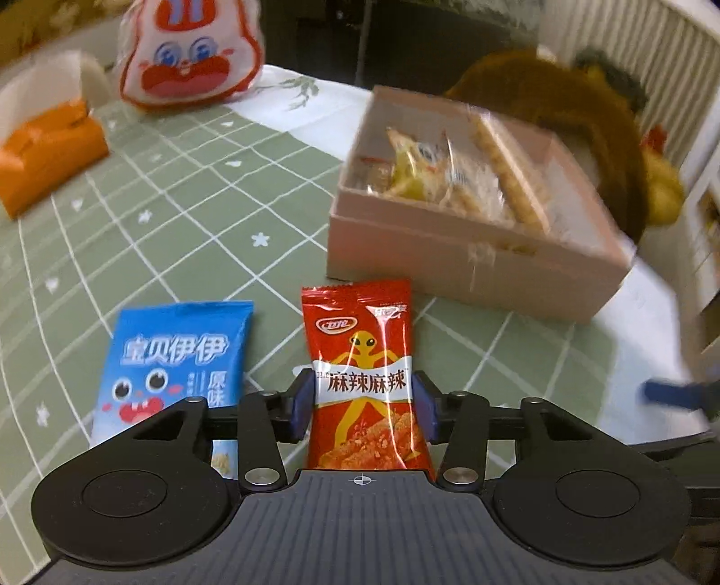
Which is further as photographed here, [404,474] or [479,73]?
[479,73]

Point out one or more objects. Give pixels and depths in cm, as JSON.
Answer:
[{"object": "blue snack packet", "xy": [176, 360], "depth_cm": 15.7}, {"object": "red snack packet", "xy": [360, 342], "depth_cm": 16.2}, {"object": "open pink box", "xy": [450, 239], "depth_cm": 17.9}]

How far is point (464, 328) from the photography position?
207mm

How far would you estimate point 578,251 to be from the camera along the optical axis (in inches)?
6.67

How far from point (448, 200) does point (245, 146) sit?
0.771ft

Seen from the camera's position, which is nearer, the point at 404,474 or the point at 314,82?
the point at 404,474

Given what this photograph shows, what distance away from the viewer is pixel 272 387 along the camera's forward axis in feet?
0.56

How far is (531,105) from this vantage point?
53.6 centimetres

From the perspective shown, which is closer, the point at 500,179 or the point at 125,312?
the point at 125,312

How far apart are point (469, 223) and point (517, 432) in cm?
11.7

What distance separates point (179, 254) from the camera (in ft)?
0.71

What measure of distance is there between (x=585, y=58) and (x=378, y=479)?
6.910 ft

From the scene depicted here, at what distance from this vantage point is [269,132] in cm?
33.6

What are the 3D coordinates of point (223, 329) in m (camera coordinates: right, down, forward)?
(-0.075, 0.017, 0.175)

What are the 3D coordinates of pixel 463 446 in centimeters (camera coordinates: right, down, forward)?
(2.4, 3.5, 7.1)

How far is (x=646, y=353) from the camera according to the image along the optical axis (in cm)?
21.4

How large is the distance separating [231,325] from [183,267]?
7.1cm

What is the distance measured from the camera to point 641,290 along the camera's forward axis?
0.26 m
